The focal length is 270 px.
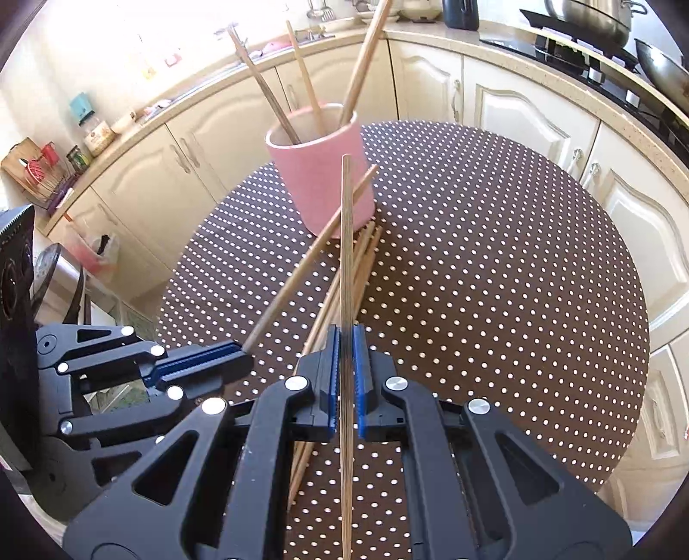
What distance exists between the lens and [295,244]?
0.931 feet

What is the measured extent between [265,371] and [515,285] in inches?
9.31

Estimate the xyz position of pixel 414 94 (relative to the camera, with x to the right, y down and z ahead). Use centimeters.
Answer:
(24.6, -61.7, 79.7)

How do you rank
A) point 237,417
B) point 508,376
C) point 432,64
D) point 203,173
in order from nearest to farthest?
point 237,417 < point 508,376 < point 432,64 < point 203,173

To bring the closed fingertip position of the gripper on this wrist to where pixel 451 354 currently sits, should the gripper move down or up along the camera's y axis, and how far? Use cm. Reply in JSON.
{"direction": "down", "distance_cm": 3.4}

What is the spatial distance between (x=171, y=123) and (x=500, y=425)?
3.431 ft

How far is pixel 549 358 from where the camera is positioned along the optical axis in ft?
0.54

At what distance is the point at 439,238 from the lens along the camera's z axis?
0.25 meters

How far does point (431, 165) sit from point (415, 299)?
0.624 feet

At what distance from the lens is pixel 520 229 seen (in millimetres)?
237

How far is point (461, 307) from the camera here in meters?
0.21

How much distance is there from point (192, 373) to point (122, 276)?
136.8cm

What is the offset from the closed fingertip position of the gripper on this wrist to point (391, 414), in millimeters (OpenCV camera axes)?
(12, 7, -61)

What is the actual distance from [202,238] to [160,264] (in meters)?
1.02

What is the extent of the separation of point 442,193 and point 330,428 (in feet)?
0.92

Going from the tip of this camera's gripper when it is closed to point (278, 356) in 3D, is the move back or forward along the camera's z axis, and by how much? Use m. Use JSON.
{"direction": "forward", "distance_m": 0.087}

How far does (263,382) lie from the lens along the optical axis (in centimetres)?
20.5

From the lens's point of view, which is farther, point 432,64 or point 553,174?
point 432,64

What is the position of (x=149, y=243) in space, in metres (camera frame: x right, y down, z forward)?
(-0.888, -0.099, 0.959)

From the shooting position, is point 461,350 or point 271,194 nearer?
point 461,350

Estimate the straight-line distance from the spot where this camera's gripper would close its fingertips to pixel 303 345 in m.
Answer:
0.10

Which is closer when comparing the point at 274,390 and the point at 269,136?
the point at 274,390

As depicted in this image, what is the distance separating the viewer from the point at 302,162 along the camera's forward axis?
20.8 centimetres

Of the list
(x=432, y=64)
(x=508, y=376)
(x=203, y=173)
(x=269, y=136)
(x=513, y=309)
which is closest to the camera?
(x=508, y=376)

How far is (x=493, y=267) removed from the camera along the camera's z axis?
0.728 ft

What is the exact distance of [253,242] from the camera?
0.30 metres

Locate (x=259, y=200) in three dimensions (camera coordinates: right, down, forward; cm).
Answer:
(-11.8, -9.0, 34.5)
